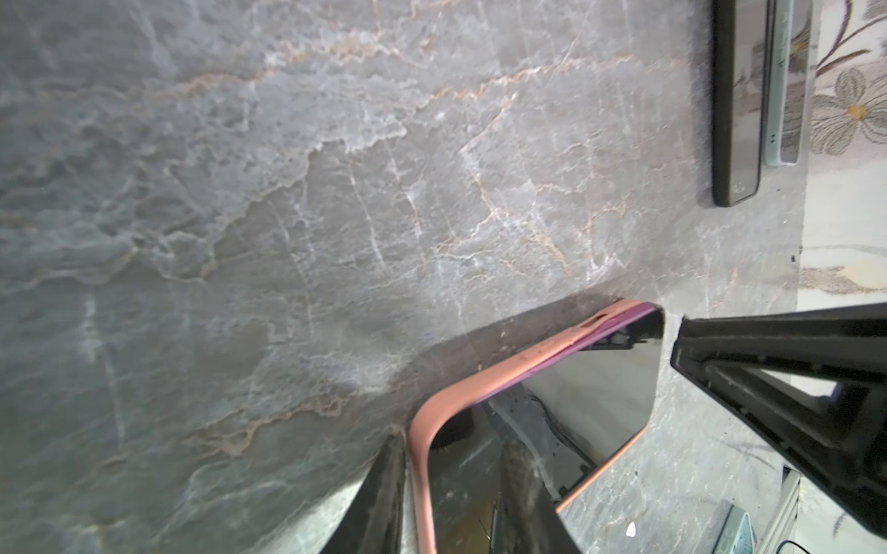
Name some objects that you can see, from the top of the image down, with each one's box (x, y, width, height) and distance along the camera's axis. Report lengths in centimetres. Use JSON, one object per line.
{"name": "black smartphone", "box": [712, 0, 57, 207], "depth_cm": 20.9}
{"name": "light green smartphone", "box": [764, 0, 49, 167], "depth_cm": 27.6}

